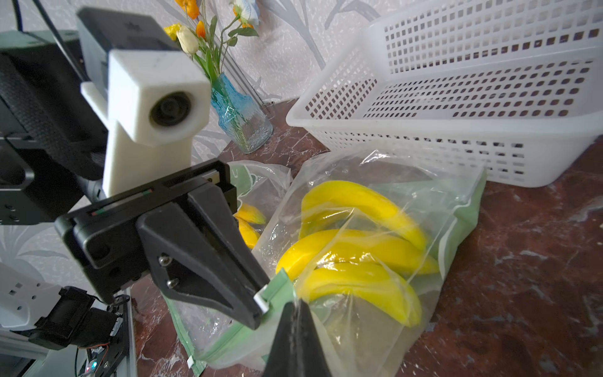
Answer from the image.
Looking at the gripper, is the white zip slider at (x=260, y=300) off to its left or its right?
left
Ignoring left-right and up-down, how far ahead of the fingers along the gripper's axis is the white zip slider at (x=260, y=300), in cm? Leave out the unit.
1.2
